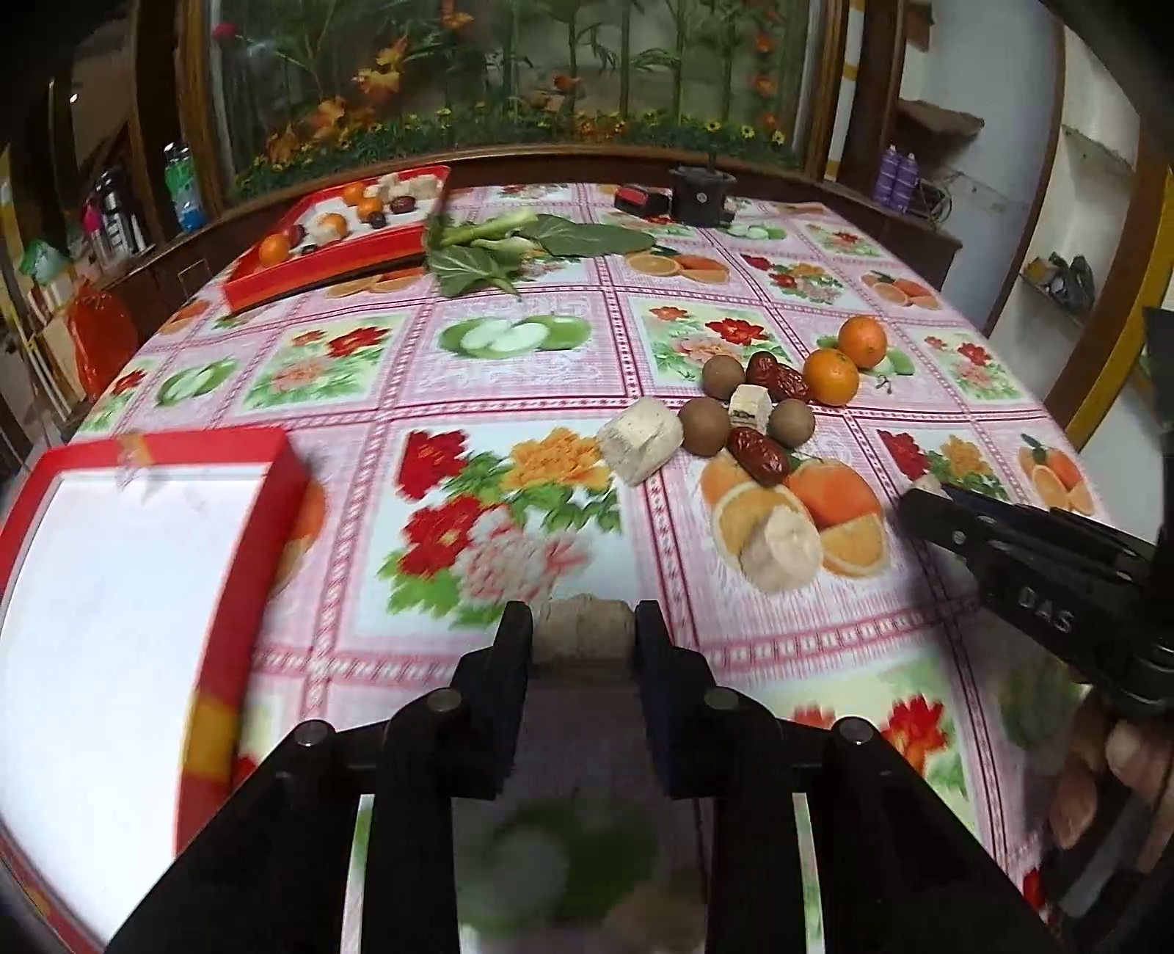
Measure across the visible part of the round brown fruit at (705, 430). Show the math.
Real size ~ 2.5 cm
Opposite edges: (701, 397), (709, 456)
Apparent size = sqrt((709 - 701)**2 + (456 - 397)**2) = 60 px
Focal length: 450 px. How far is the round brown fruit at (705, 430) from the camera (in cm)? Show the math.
Depth = focal length * real size / apparent size = 450 * 2.5 / 60 = 18.8 cm
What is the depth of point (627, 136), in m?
0.934
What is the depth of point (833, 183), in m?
1.055
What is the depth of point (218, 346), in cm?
25.8
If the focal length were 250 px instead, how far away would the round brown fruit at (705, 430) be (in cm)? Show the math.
Depth = focal length * real size / apparent size = 250 * 2.5 / 60 = 10.4 cm
